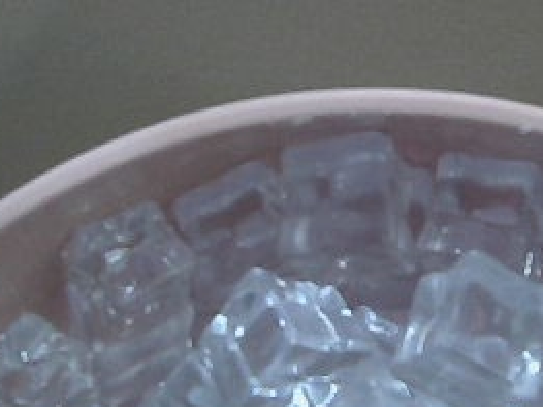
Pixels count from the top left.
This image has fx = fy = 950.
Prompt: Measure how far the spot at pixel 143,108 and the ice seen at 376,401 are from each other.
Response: About 9.7 cm

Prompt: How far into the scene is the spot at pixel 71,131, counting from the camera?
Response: About 23.8 cm

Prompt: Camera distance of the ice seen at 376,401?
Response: About 17.7 cm

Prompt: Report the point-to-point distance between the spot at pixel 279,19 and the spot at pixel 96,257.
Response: About 7.5 cm

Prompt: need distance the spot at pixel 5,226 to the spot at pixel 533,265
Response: About 9.9 cm

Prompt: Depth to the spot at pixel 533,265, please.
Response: About 18.4 cm

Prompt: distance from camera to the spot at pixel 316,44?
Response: About 22.9 cm

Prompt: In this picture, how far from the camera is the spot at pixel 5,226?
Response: About 14.2 cm

